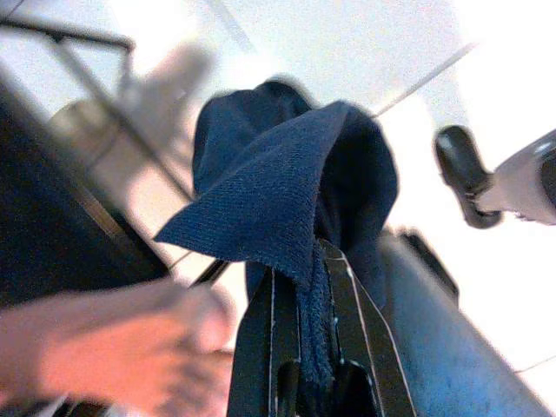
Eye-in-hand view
Looking at the point at (469, 95) and the dark blue cloth near (287, 192), what sits nearer the lens is the dark blue cloth near (287, 192).
Comparing how far the point at (306, 19) and the point at (260, 175) are from the camera, the farther is the point at (306, 19).
Depth-wise, of the point at (465, 400) and the point at (506, 142), the nearer is the point at (465, 400).
A straight line from the point at (306, 19) to the dark blue cloth near (287, 192) would be 65 centimeters long.
Seen from the camera, the point at (276, 49) lies at a depth of 66 centimeters.
